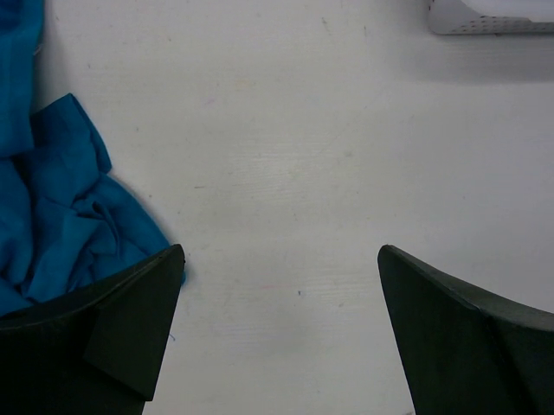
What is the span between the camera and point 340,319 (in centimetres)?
33.8

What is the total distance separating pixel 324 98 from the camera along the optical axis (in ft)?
1.11

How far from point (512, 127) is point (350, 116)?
171mm

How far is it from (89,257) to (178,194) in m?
0.10

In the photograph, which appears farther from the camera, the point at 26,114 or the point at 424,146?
the point at 424,146

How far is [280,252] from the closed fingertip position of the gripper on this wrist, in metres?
0.19

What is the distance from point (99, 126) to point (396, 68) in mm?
297

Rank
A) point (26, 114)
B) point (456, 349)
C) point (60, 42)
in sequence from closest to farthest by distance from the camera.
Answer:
point (456, 349) → point (26, 114) → point (60, 42)

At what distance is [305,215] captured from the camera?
1.103 ft

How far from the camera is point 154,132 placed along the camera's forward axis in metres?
0.33

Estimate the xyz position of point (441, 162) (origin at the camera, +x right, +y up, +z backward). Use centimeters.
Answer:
(16.0, 5.2, -34.3)

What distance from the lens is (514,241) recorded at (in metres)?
0.35

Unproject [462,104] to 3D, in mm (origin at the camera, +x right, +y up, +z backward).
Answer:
(182, 111, -344)

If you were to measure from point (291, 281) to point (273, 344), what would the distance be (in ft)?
0.21

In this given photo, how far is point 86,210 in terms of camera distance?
29.6cm

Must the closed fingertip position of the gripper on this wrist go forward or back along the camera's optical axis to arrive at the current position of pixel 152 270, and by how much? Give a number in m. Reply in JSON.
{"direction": "back", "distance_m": 0.034}

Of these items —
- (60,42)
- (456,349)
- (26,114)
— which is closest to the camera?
(456,349)

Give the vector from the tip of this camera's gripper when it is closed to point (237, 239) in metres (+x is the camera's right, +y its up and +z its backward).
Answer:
(-0.044, -0.008, -0.183)

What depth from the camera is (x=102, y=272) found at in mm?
311

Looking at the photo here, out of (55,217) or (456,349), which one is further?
(55,217)

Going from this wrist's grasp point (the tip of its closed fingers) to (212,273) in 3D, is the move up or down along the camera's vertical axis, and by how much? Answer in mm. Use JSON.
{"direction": "down", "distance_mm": 41}

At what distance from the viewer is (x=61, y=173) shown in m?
0.31

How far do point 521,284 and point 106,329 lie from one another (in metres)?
0.39

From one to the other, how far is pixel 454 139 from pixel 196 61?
269 mm

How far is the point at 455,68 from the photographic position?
0.34 meters

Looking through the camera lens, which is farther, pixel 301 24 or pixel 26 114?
pixel 301 24

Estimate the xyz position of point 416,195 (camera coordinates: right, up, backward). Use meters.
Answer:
(0.134, 0.017, -0.342)
